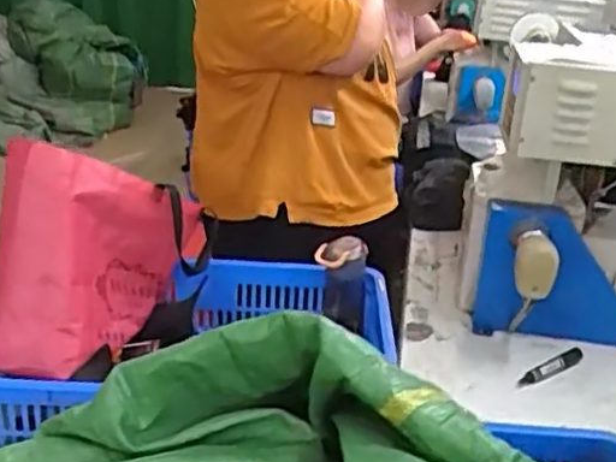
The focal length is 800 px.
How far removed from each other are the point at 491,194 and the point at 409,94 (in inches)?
64.30

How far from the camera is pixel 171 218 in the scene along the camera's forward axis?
50.30 inches

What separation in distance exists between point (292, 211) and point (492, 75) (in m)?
1.00

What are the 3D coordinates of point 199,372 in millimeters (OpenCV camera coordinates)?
(-99, 129, 731)

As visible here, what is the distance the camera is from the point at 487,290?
1.22 metres

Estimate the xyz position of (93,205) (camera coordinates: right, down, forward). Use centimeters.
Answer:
(-30.8, -3.7, 116.1)

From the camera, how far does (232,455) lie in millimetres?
672

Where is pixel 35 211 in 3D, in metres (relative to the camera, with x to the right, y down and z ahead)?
(-0.386, -0.028, 1.148)

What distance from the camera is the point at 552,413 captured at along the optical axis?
1055 mm

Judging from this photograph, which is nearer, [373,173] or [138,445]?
[138,445]

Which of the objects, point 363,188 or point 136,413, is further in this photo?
point 363,188

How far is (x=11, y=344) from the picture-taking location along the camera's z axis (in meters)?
1.12

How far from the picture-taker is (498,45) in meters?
2.22

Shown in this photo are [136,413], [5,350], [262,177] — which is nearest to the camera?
[136,413]

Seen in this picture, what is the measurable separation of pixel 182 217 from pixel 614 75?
26.63 inches

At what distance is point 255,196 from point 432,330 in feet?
1.68

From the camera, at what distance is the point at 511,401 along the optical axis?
105.6cm

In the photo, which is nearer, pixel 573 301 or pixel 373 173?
pixel 573 301

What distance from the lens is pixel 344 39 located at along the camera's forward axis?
131.8cm

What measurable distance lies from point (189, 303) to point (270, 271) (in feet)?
0.48

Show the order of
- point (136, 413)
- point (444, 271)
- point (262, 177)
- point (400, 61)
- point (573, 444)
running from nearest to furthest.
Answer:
1. point (136, 413)
2. point (573, 444)
3. point (444, 271)
4. point (262, 177)
5. point (400, 61)

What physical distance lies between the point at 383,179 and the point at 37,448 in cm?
93.9

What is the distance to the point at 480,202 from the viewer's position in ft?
4.10
